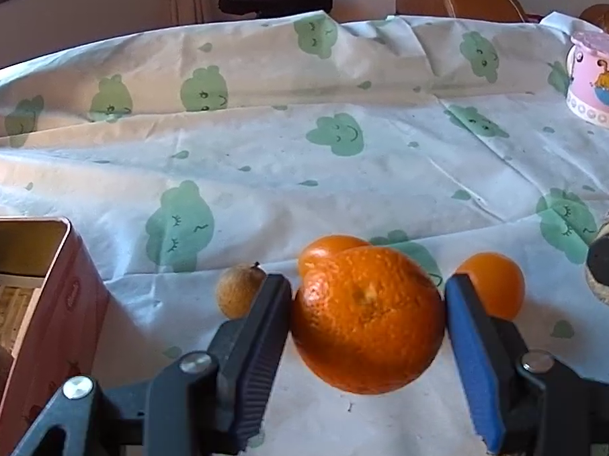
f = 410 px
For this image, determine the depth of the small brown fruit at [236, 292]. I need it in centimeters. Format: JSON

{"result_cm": 16.6}

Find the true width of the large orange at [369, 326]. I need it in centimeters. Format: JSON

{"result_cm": 4.3}

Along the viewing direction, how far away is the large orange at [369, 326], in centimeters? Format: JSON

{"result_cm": 10.2}

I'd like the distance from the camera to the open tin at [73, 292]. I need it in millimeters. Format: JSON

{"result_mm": 141}

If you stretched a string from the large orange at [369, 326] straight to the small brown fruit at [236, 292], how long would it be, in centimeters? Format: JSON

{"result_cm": 8.6}

